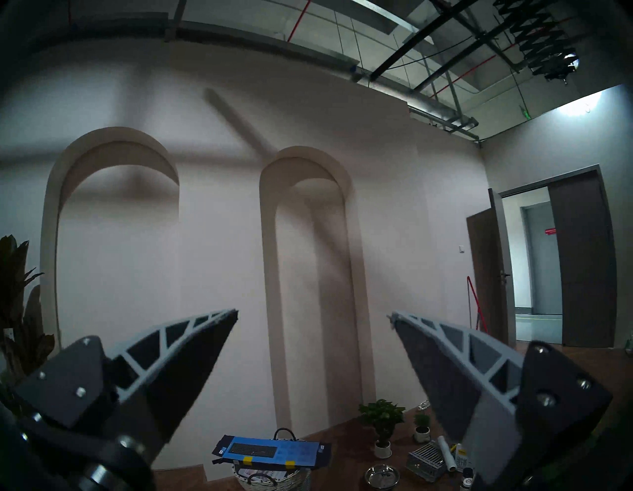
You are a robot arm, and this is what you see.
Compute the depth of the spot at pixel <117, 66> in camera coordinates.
around 126 cm
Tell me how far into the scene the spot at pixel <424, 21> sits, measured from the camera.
around 313 cm
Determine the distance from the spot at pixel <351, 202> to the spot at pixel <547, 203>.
around 452 cm
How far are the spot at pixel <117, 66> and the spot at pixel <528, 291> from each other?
around 660 cm
